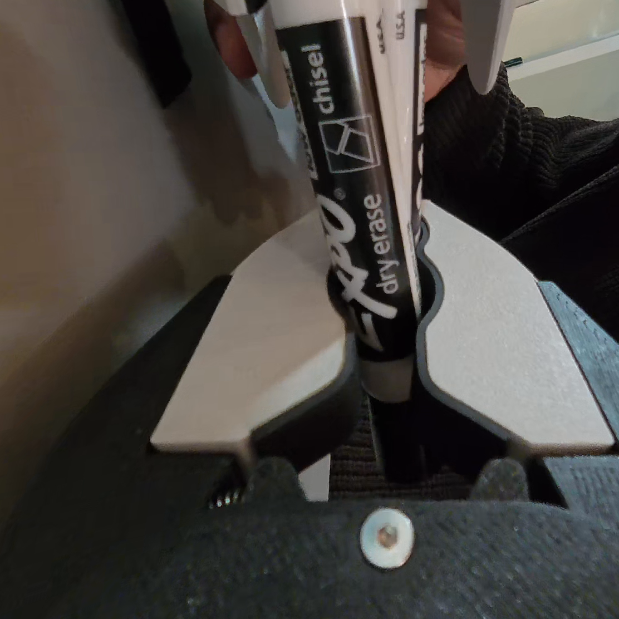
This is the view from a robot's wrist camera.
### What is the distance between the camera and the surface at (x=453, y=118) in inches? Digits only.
10.9

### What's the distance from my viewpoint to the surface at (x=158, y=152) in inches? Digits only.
5.4

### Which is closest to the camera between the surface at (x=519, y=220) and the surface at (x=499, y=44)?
surface at (x=499, y=44)

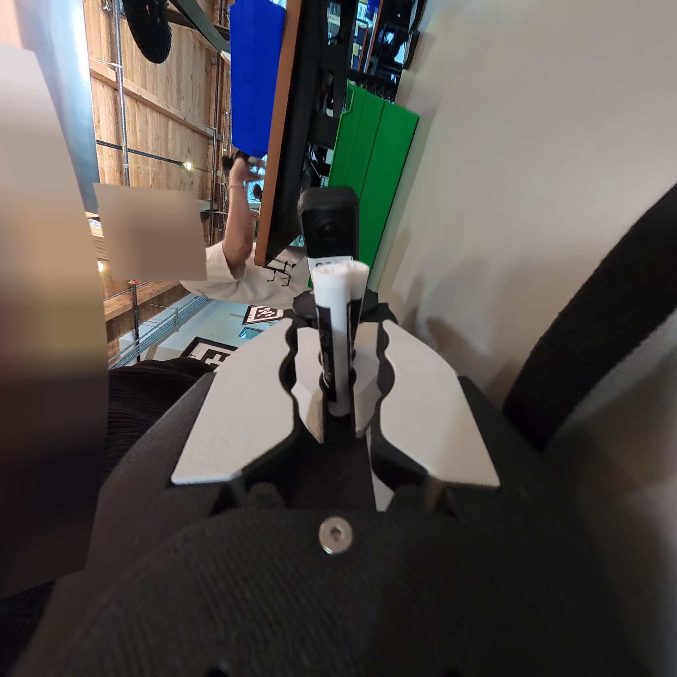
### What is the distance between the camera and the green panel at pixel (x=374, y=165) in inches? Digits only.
15.9

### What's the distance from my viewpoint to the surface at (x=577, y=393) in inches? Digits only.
3.0

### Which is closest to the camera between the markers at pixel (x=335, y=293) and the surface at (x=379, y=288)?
markers at pixel (x=335, y=293)

